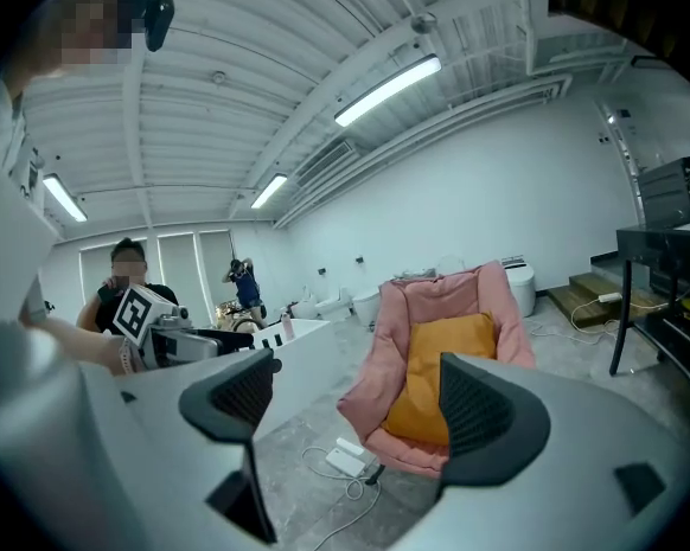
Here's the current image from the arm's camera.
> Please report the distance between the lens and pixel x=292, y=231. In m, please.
approximately 4.7 m
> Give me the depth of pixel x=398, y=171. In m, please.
approximately 2.5 m
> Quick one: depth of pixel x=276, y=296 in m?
approximately 4.3 m
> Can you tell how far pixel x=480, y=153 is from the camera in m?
approximately 1.7 m
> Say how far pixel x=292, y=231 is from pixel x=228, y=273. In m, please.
approximately 2.2 m
